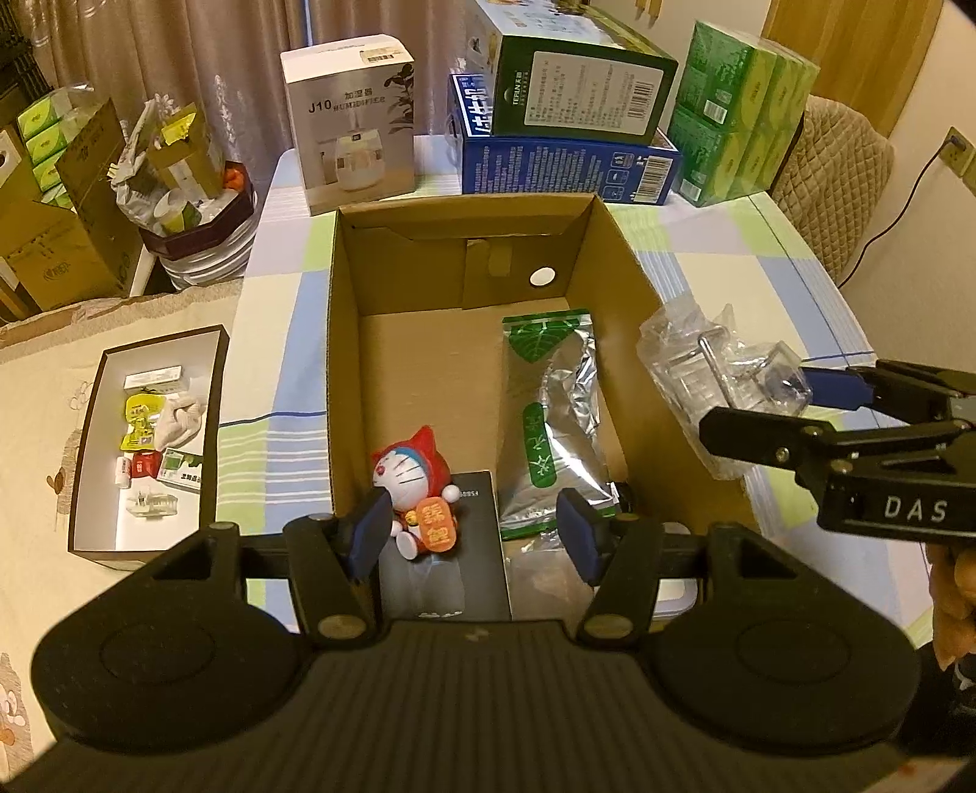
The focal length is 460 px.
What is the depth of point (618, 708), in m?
0.043
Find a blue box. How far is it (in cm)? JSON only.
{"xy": [618, 172], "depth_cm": 51.5}
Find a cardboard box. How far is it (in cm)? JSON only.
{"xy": [351, 92], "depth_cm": 38.9}
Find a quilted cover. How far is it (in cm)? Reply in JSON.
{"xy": [831, 183], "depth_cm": 67.2}
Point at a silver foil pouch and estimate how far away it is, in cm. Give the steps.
Position in the image: (550, 416)
Edge pixels: (500, 429), (598, 415)
Apparent span = √((598 − 500)² + (429 − 415)²) = 99 px
Real span ≈ 7.8 cm
Distance from the camera = focal length × real span ÷ apparent span = 460 × 7.8 ÷ 99 = 36.2 cm
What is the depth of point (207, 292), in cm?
79.1
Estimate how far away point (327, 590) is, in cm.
6.9
